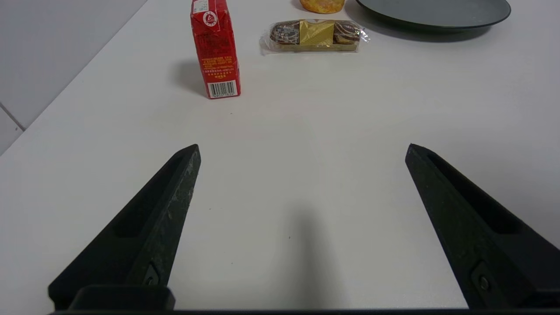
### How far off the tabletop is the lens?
0.181 m

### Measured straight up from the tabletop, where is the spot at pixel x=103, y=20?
0.026 m

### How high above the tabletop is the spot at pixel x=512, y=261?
0.115 m

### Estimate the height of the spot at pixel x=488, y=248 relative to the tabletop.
0.110 m

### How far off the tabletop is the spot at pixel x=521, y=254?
0.114 m

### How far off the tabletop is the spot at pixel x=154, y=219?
0.112 m

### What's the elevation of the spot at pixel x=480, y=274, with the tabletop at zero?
0.102 m

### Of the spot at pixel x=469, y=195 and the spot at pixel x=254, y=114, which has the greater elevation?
the spot at pixel x=469, y=195

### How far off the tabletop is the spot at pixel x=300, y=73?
0.000 m

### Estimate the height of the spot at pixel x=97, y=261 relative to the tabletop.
0.116 m

